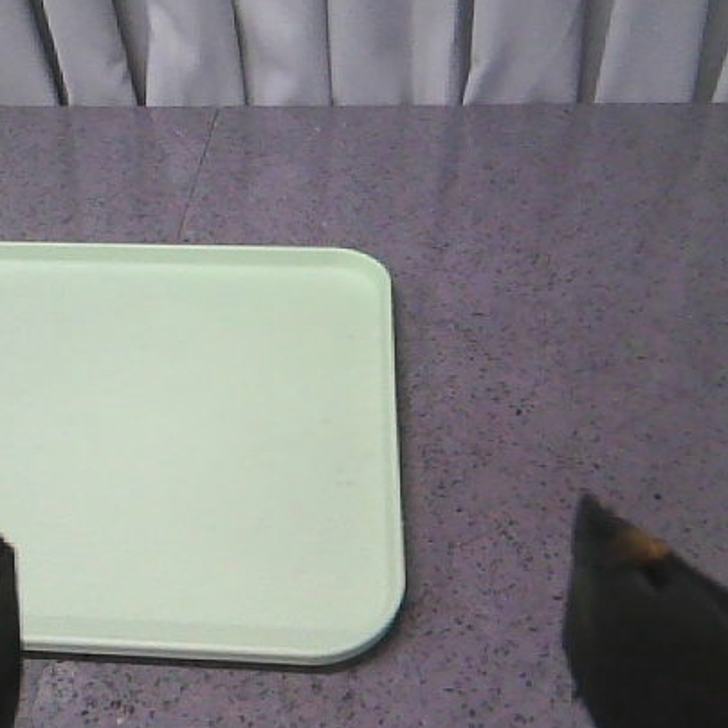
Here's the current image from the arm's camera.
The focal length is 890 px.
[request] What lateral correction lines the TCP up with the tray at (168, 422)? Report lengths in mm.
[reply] left 51
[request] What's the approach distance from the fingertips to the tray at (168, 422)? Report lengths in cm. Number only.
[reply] 27.6
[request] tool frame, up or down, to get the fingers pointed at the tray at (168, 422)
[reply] down
